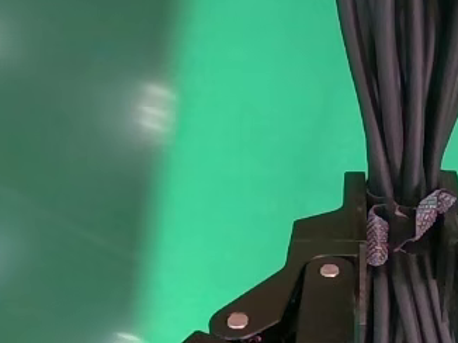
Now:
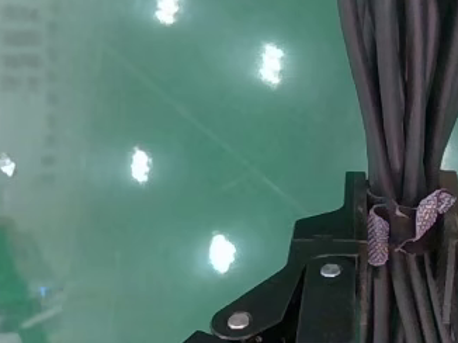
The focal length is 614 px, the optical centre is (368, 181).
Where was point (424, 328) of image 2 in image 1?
moved
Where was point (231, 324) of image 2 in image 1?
on the gripper
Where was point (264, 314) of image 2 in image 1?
on the gripper
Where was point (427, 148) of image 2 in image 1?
on the gripper
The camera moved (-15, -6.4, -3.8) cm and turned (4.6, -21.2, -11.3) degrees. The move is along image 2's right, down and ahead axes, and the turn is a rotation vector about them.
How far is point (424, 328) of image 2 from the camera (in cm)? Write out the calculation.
Match in image 1: it moved, so can't triangulate
Depth ≈ 14.8 cm
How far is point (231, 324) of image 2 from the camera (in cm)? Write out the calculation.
Match in image 1: it moves with the camera, so can't triangulate
Depth ≈ 10.8 cm
